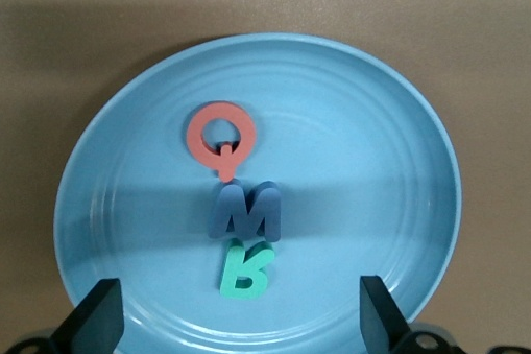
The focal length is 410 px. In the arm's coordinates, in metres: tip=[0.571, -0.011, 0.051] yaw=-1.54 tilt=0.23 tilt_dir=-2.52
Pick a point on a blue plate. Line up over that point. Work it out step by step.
Blue plate: at (353, 144)
Where the gripper would land: (235, 228)
Error right in the image ≈ 0.062 m
Error up in the image ≈ 0.038 m
Image right, in the arm's axes = (cos(yaw), sin(yaw)) = (cos(-1.54), sin(-1.54)) = (0.031, -1.000)
Image up, in the arm's axes = (-sin(yaw), cos(yaw)) = (1.000, 0.031)
Move = error right × image right + error up × image up = 0.062 × (0.031, -1.000) + 0.038 × (1.000, 0.031) = (0.040, -0.061) m
Target = tip + move = (0.571, -0.011) + (0.040, -0.061) = (0.611, -0.072) m
Distance to move = √(0.040² + (-0.061)²) = 0.073 m
Lined up before the move (within 0.02 m)? 0.073 ≥ 0.02, so no
